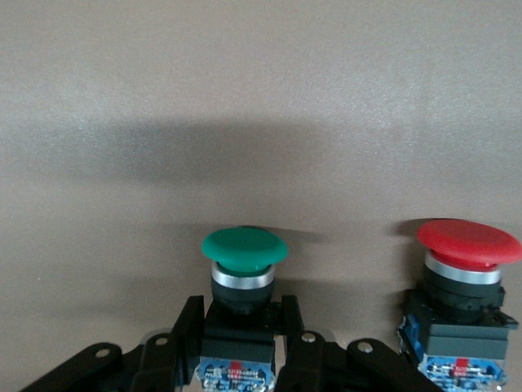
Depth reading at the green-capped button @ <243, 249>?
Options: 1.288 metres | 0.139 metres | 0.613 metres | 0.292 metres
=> 0.139 metres
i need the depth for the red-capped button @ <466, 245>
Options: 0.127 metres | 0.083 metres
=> 0.127 metres
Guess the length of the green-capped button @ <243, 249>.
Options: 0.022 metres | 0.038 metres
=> 0.038 metres
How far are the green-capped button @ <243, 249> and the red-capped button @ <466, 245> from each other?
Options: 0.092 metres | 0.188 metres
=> 0.092 metres
